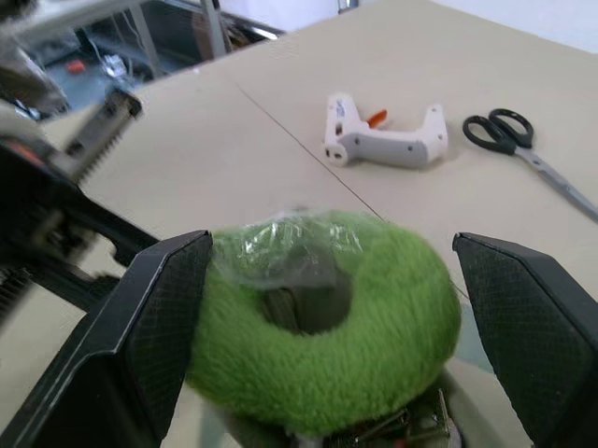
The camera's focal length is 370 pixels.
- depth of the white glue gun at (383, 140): 34.6 cm
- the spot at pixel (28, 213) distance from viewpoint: 11.8 cm
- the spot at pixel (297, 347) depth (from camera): 8.7 cm
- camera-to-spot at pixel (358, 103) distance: 43.6 cm
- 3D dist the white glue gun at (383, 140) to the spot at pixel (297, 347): 29.1 cm
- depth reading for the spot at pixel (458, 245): 10.1 cm
